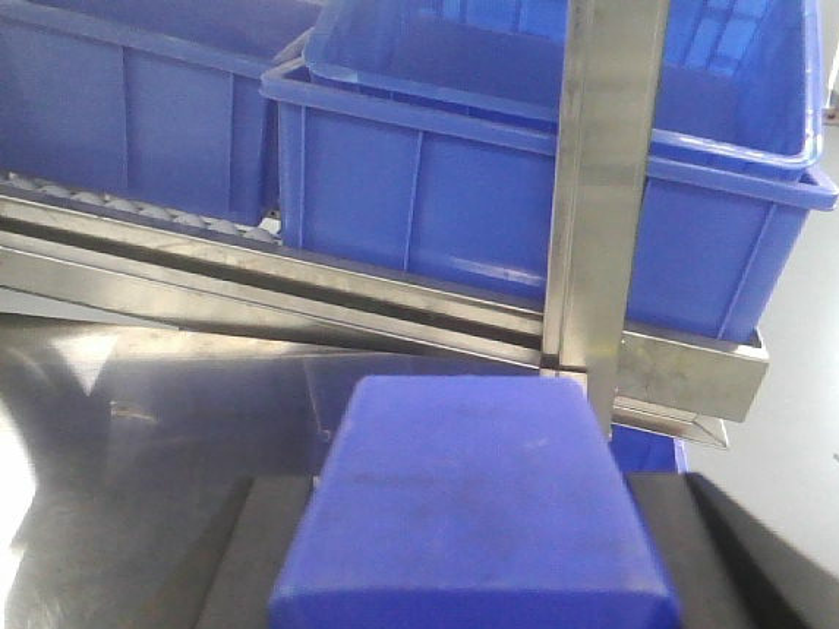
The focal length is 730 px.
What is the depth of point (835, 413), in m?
1.777
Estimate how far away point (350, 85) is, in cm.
60.0
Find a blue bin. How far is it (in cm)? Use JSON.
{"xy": [132, 98], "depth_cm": 68.0}
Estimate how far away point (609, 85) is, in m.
0.492
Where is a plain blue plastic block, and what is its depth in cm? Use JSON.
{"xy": [473, 559], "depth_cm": 7.9}
